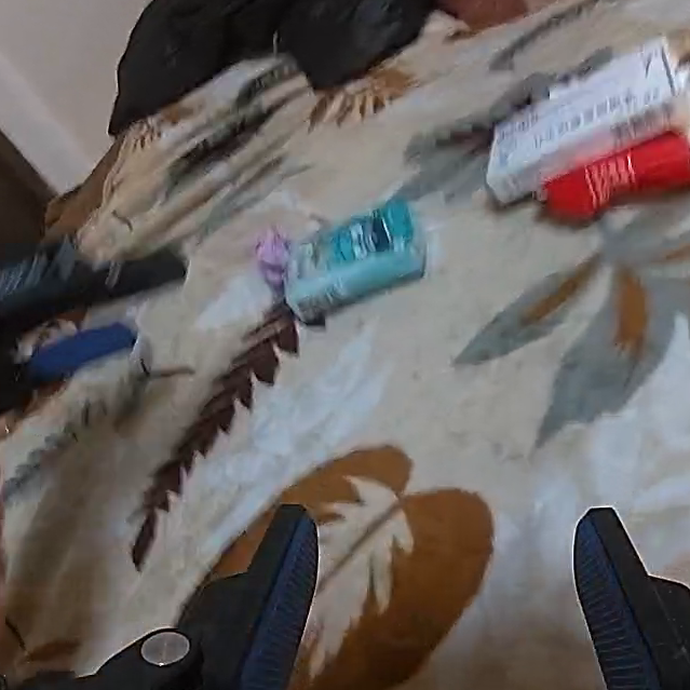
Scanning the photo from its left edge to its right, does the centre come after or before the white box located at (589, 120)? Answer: Before.
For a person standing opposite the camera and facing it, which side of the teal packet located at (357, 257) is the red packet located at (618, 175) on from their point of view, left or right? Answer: Left.
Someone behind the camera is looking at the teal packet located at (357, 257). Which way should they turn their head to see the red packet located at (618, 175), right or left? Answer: Right.
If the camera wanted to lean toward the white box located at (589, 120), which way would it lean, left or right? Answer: Right.
